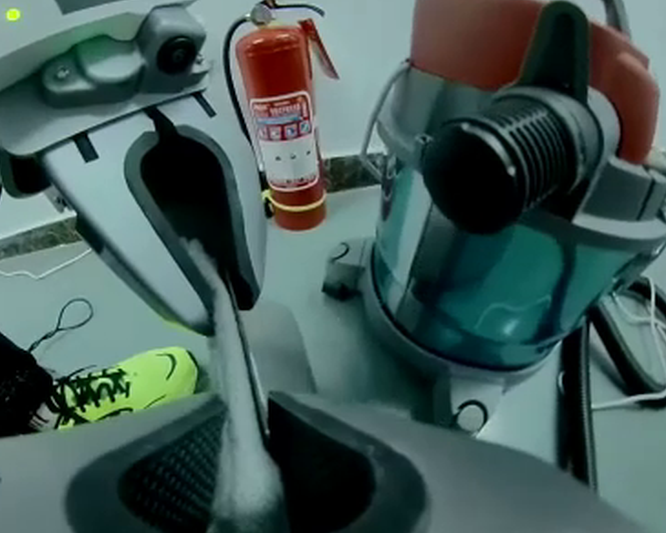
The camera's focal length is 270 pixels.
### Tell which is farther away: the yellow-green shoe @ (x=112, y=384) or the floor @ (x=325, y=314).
The floor.

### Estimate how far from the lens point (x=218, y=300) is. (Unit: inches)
4.3 inches.

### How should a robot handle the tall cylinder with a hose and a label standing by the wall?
Keep it upright and avoid squeezing the lever.

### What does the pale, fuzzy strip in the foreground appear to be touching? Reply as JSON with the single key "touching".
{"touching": "gripper"}

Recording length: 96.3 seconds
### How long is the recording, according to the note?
The recording is 96.3 seconds long.

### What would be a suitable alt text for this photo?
A close-up gripper view of a room with cleaning equipment and safety gear on a pale floor.

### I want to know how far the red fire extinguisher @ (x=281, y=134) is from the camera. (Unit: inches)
18.4 inches.

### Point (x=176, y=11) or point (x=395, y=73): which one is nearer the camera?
Point (x=176, y=11).

